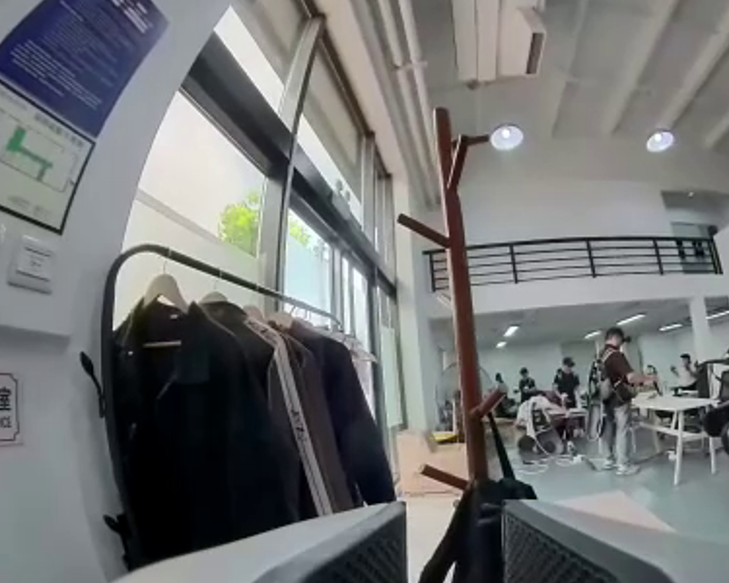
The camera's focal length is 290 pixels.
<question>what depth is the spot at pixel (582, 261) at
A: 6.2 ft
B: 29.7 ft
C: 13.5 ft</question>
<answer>C</answer>
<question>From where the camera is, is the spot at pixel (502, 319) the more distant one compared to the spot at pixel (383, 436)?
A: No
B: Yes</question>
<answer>B</answer>
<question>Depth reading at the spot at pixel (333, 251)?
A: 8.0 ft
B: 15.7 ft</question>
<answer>A</answer>
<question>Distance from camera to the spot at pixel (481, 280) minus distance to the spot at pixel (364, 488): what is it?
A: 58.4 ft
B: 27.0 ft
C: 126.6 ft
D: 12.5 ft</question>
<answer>D</answer>
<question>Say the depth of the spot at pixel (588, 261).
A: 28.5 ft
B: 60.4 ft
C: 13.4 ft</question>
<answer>C</answer>
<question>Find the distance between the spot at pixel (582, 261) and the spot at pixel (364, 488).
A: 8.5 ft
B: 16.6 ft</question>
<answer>B</answer>
